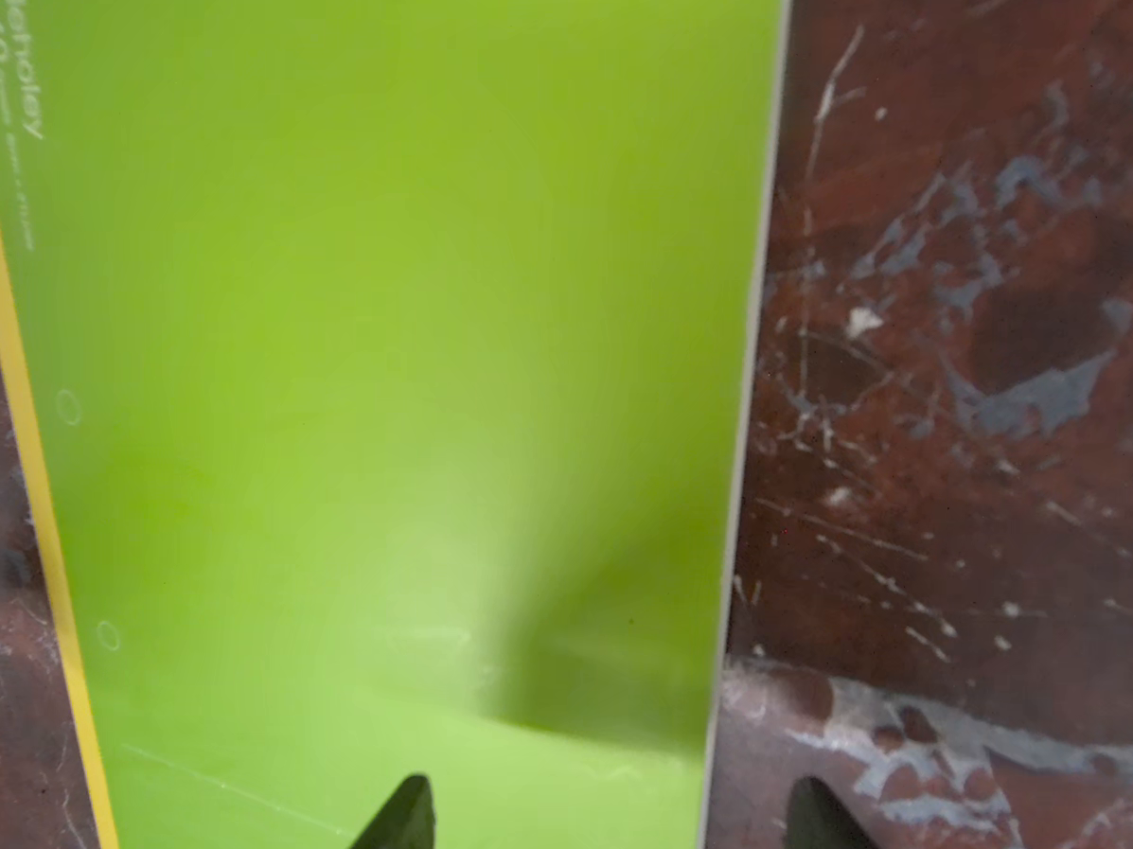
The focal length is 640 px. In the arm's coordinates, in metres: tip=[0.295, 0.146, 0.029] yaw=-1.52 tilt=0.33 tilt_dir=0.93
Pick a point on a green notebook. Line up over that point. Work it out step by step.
Green notebook: at (366, 125)
Going straight down, the gripper lands at: (637, 726)
Error right in the image ≈ -0.044 m
Error up in the image ≈ 0.091 m
Image right, in the arm's axes = (cos(yaw), sin(yaw)) = (cos(-1.52), sin(-1.52)) = (0.051, -0.999)
Image up, in the arm's axes = (-sin(yaw), cos(yaw)) = (0.999, 0.051)
Move = error right × image right + error up × image up = -0.044 × (0.051, -0.999) + 0.091 × (0.999, 0.051) = (0.089, 0.049) m
Goal = tip + move = (0.295, 0.146) + (0.089, 0.049) = (0.384, 0.195) m
Distance to move = √(0.089² + 0.049²) = 0.102 m
Lined up already (within 0.02 m)? 0.102 ≥ 0.02, so no
